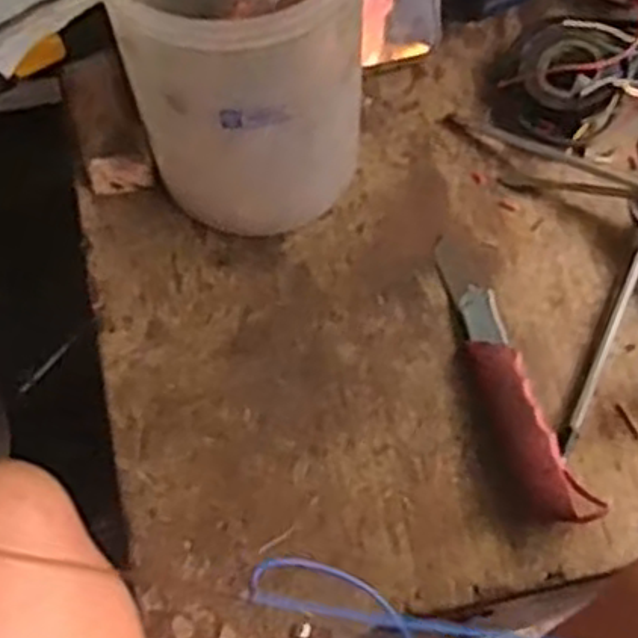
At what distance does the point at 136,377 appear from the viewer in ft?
1.822

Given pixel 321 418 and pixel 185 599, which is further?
pixel 321 418

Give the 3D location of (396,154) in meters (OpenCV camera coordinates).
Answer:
(0.051, -0.106, 0.629)

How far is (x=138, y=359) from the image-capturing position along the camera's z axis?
1.840ft

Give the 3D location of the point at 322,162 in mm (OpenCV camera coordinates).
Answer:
(2, -88, 546)

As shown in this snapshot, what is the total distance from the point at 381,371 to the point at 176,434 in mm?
123

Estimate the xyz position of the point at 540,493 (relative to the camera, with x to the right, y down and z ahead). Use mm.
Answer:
(118, 93, 496)

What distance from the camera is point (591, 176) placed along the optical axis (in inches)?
24.27

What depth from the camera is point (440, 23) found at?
0.664m

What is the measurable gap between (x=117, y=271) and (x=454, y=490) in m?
0.243

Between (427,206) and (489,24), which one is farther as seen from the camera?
(489,24)

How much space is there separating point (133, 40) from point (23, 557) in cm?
25.2

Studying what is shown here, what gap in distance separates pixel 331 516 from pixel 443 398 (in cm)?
9.4

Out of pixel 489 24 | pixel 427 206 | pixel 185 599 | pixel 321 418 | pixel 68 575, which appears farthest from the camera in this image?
pixel 489 24

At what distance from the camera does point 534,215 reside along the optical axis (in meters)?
0.604

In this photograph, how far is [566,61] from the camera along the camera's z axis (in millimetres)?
632

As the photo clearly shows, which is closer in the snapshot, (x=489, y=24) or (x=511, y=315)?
(x=511, y=315)

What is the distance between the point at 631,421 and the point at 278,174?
9.61 inches

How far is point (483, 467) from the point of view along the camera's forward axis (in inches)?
20.44

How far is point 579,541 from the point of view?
0.496 metres

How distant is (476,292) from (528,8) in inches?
9.58

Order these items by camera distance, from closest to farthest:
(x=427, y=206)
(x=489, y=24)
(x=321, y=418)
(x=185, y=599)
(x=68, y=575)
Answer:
(x=68, y=575) < (x=185, y=599) < (x=321, y=418) < (x=427, y=206) < (x=489, y=24)

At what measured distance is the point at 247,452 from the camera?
52.8 cm
